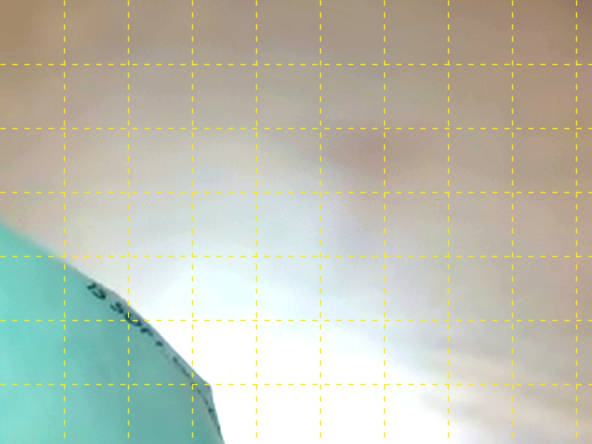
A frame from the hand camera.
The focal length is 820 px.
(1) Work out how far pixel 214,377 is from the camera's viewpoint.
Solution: 31 cm
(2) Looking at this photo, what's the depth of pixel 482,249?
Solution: 28 cm
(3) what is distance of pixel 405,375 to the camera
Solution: 30 cm
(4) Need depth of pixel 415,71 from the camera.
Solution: 27 cm
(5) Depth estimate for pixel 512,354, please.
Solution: 29 cm
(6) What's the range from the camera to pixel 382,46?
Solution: 27 cm
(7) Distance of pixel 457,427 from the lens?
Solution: 30 cm
